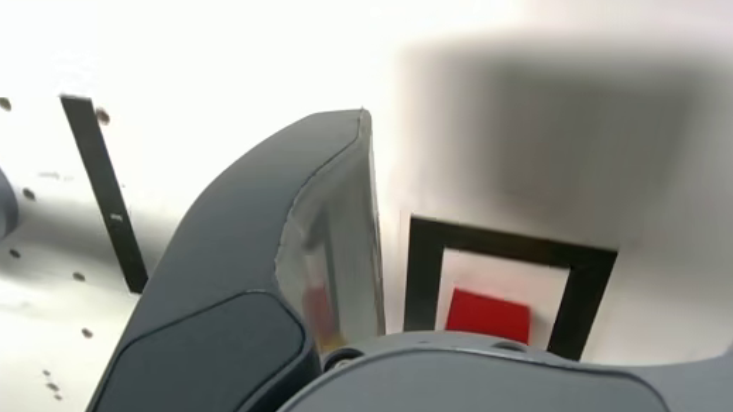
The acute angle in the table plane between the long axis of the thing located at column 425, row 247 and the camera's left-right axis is 89 deg.
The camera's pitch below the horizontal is 49 deg.
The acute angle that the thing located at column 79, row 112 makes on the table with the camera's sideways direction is 89 deg.
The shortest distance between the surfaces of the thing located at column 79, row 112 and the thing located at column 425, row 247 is 17.1 centimetres.
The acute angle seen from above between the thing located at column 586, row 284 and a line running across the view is 89 deg.
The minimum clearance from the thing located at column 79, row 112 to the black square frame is 17.1 centimetres.
